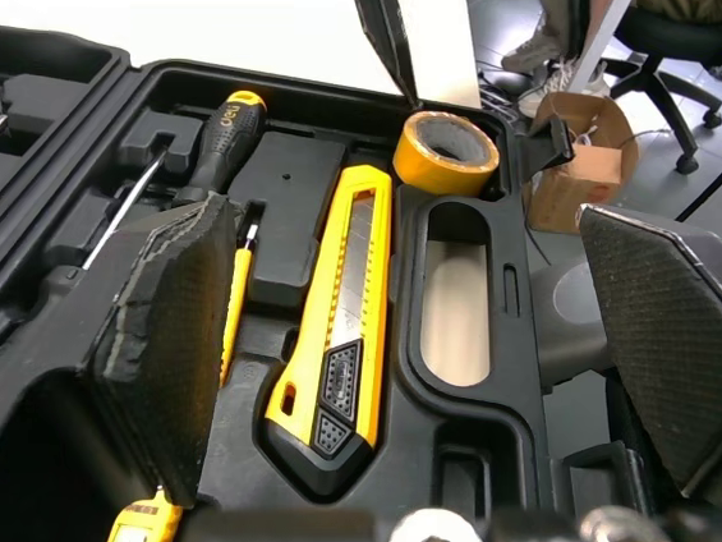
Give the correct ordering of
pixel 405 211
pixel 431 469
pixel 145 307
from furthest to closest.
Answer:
pixel 405 211 > pixel 431 469 > pixel 145 307

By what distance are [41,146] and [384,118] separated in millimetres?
155

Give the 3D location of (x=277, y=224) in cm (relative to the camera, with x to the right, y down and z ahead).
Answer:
(-3.4, -1.9, 20.5)

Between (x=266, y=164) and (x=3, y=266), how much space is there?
0.107m

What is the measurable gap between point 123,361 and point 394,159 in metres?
0.196

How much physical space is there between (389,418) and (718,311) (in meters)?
0.112

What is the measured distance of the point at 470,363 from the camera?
18.3 centimetres

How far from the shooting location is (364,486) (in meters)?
0.144

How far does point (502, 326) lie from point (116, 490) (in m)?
0.140

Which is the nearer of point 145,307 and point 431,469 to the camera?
point 145,307

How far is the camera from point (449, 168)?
0.216 metres

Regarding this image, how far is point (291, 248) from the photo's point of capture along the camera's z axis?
0.646 ft

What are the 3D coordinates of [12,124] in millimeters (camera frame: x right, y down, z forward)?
(-155, -65, 222)

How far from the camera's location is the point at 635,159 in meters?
1.177

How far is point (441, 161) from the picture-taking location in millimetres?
218

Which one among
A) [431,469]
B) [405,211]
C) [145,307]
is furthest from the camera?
[405,211]

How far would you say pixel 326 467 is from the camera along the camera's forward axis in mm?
143

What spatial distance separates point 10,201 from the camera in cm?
18.6

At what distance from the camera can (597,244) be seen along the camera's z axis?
0.303 feet

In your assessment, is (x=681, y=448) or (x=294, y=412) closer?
(x=681, y=448)

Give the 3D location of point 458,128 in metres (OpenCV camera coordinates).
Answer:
(0.047, -0.069, 0.239)

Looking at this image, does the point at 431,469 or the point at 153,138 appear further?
the point at 153,138

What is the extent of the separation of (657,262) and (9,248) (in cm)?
19.4
